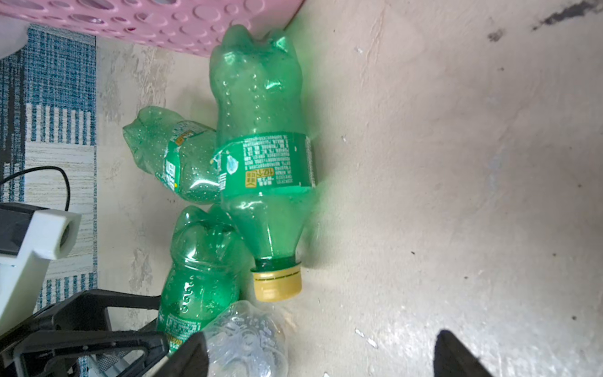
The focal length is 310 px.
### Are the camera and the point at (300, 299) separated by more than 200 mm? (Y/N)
Y

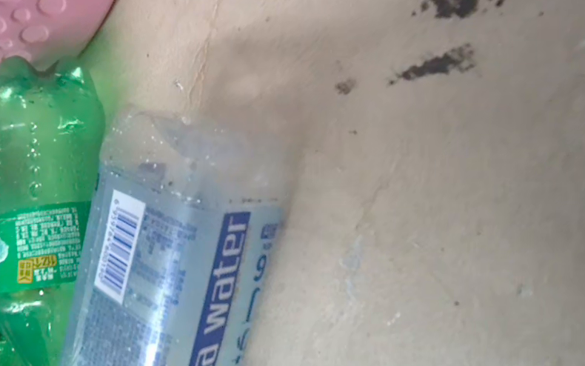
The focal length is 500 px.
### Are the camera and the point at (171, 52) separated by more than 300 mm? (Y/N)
N

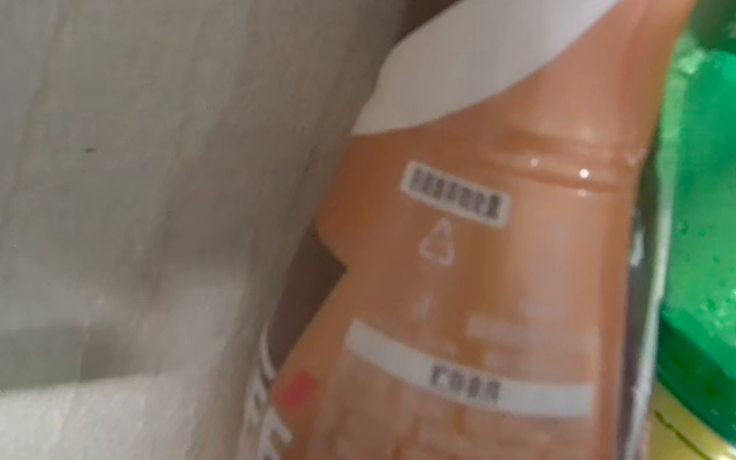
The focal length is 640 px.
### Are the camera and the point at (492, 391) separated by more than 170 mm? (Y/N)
N

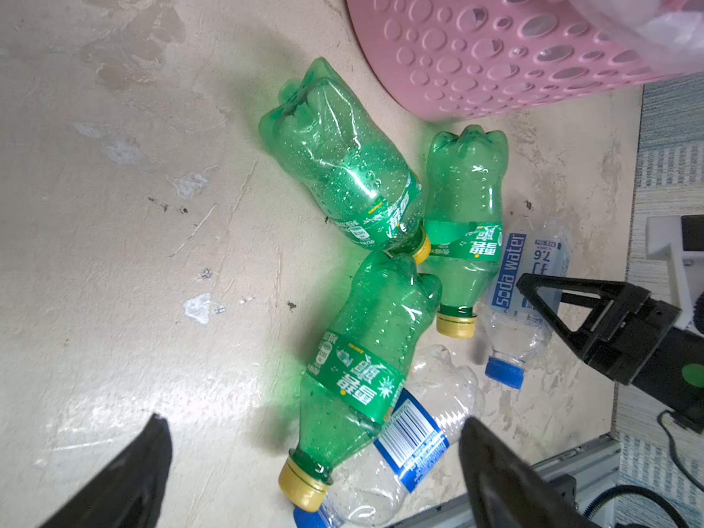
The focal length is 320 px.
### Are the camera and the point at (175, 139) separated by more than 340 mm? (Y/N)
N

